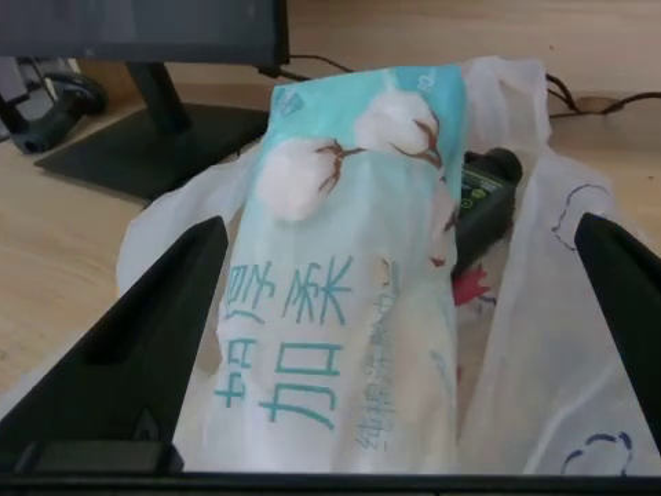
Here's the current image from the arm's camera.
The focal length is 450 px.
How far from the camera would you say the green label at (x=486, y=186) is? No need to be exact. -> 250 millimetres
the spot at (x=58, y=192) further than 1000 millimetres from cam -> No
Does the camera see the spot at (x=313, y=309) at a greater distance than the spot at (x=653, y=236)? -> No
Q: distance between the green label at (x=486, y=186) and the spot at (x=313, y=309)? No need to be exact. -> 154 millimetres
